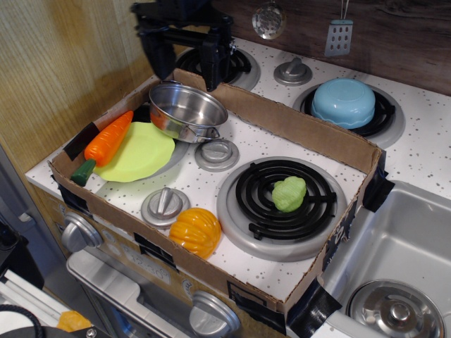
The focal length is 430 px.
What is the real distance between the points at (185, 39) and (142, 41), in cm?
4.3
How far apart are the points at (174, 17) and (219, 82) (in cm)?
7.1
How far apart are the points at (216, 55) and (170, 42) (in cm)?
5.2
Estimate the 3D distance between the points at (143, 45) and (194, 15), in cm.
6.2
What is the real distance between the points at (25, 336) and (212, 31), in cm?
26.2
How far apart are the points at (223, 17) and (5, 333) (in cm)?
27.5
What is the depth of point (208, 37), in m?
0.353
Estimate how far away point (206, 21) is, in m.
0.343
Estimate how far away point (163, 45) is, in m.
0.403
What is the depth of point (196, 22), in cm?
34.5
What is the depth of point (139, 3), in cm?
38.1
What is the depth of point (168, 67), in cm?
41.4
